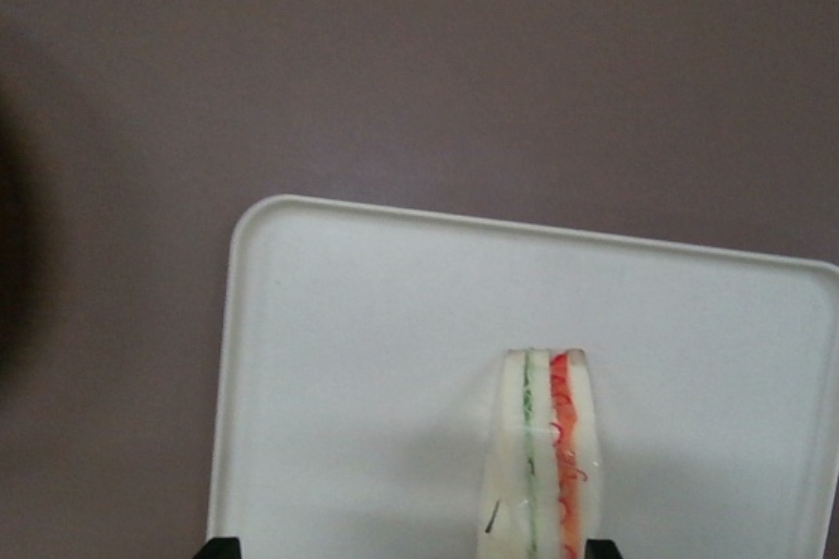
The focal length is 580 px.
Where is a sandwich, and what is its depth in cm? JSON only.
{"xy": [544, 474], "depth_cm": 31.4}
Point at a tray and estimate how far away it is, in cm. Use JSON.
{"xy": [352, 369], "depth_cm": 35.5}
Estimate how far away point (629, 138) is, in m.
0.343
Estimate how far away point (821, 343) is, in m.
0.351
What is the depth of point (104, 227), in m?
0.350
